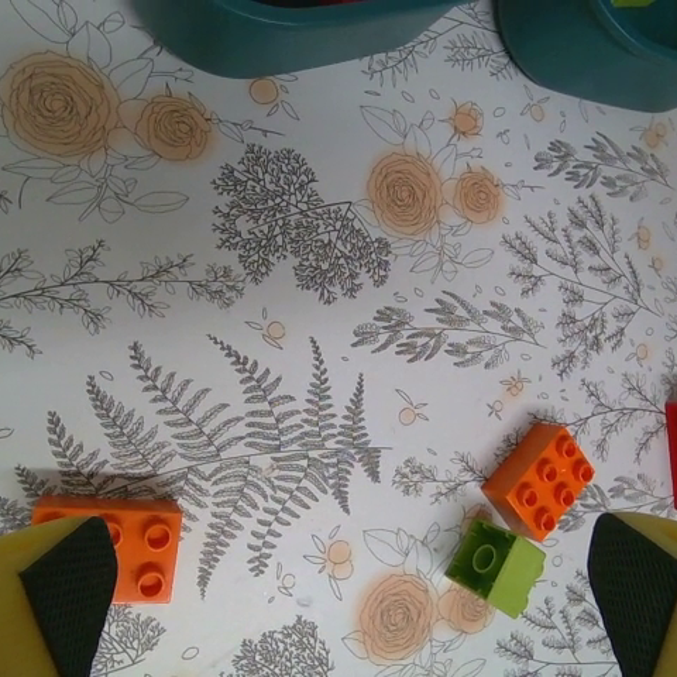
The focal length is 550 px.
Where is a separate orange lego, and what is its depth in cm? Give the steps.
Pixel: (535, 487)
Opposite edges: (511, 454), (569, 505)
Span in the image = √((569 − 511)² + (505 − 454)²) = 77 px
Real span ≈ 3.6 cm
Depth = focal length × real span ÷ span in the image = 550 × 3.6 ÷ 77 = 25.7 cm
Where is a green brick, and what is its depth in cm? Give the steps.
Pixel: (497, 563)
Opposite edges: (460, 547), (532, 585)
Span in the image = √((532 − 460)² + (585 − 547)²) = 81 px
Real span ≈ 3.6 cm
Depth = focal length × real span ÷ span in the image = 550 × 3.6 ÷ 81 = 24.4 cm
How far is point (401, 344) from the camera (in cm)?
25.4
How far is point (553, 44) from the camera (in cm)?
25.7
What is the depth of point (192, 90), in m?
0.221
